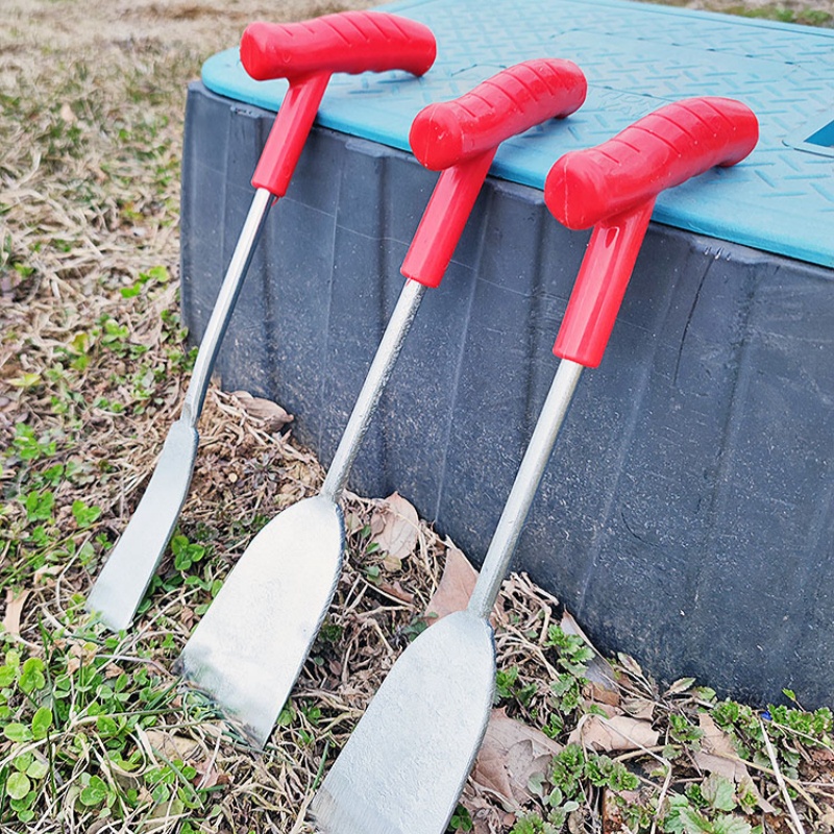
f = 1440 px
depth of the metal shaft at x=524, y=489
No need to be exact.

639 mm

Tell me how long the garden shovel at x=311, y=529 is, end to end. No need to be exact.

342 mm

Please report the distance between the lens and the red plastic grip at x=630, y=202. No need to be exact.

600 mm

